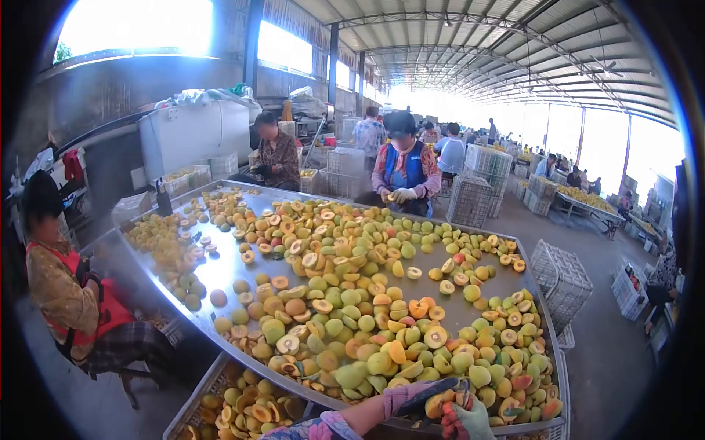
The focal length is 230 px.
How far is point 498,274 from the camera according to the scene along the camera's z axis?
2.788 ft

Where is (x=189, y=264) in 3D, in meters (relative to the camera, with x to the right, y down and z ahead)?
(-0.674, 0.196, 0.773)

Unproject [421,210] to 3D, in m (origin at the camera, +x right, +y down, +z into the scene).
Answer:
(0.481, -0.049, 1.406)

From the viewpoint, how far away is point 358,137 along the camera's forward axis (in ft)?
10.244

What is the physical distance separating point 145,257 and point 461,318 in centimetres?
139.6

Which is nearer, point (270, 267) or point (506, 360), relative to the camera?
point (506, 360)

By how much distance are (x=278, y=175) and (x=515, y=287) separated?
1814mm

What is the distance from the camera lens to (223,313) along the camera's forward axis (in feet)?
2.022

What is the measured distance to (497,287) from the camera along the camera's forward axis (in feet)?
2.504

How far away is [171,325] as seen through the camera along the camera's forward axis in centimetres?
62.0

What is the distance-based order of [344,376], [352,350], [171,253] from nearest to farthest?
1. [344,376]
2. [352,350]
3. [171,253]

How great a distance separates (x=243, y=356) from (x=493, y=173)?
2833 millimetres

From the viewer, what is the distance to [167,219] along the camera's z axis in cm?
109.7

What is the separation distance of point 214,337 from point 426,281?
2.543 feet

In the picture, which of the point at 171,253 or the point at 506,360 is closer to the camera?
the point at 506,360

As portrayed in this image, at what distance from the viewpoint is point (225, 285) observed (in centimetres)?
75.7

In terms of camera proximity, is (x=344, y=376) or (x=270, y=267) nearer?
(x=344, y=376)

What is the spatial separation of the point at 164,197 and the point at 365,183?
218.8cm

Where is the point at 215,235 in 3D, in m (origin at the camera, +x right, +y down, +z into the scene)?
(-0.711, 0.094, 1.065)

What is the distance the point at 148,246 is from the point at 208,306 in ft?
1.980

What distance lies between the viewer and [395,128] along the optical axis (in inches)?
52.18

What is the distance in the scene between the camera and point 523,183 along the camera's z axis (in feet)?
10.842

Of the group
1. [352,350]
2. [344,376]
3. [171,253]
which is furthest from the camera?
[171,253]
